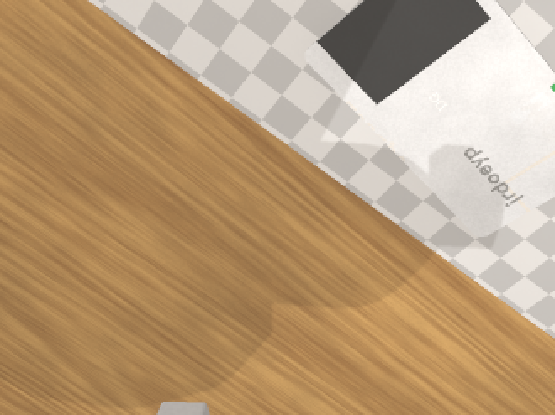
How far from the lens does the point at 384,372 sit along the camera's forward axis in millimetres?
277

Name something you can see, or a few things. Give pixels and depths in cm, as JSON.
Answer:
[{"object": "card", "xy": [459, 93], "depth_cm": 19.6}]

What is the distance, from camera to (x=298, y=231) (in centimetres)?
24.5

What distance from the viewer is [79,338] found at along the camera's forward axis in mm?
310

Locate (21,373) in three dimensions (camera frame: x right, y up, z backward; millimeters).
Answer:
(-114, -74, -334)

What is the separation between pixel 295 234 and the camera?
24.6cm

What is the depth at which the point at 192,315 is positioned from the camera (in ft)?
0.932

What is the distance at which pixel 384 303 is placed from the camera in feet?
0.837

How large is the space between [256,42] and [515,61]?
0.076 metres

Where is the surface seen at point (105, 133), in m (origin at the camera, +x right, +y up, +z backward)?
(-0.057, 0.025, -0.241)

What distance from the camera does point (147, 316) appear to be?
29.1 centimetres

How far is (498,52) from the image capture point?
7.32 inches
